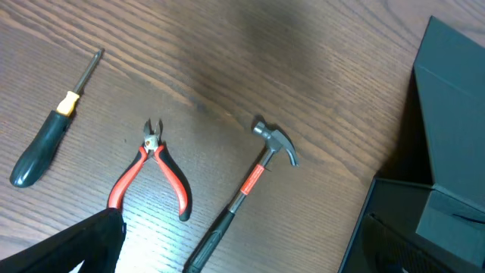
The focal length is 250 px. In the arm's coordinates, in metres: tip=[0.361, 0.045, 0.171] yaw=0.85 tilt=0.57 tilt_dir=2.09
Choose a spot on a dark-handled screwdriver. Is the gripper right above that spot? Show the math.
Dark-handled screwdriver: pixel (32, 164)
Going straight down, the gripper lands at: (209, 180)
Gap right in the image ≈ -0.164 m
Gap up in the image ≈ 0.018 m
Image right, in the arm's axes = (cos(yaw), sin(yaw)) = (cos(0.85), sin(0.85)) = (0.660, 0.751)
Image up, in the arm's axes = (-sin(yaw), cos(yaw)) = (-0.751, 0.660)
Move = gap right · image right + gap up · image up = -0.164 · (0.660, 0.751) + 0.018 · (-0.751, 0.660) = (-0.122, -0.111) m
Goal = tip + move = (0.361, 0.045) + (-0.122, -0.111) = (0.239, -0.066) m
Length of the move = √((-0.122)² + (-0.111)²) = 0.165 m
Lined up (within 0.02 m)? 0.165 ≥ 0.02, so no
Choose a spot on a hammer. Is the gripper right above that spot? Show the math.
Hammer: pixel (276, 141)
Going straight down, the gripper lands at: (209, 180)
Gap right in the image ≈ 0.074 m
Gap up in the image ≈ 0.043 m
Image right, in the arm's axes = (cos(yaw), sin(yaw)) = (cos(0.85), sin(0.85)) = (0.660, 0.751)
Image up, in the arm's axes = (-sin(yaw), cos(yaw)) = (-0.751, 0.660)
Move = gap right · image right + gap up · image up = 0.074 · (0.660, 0.751) + 0.043 · (-0.751, 0.660) = (0.017, 0.084) m
Goal = tip + move = (0.361, 0.045) + (0.017, 0.084) = (0.378, 0.129) m
Length of the move = √(0.017² + 0.084²) = 0.086 m
Lined up (within 0.02 m)? 0.086 ≥ 0.02, so no
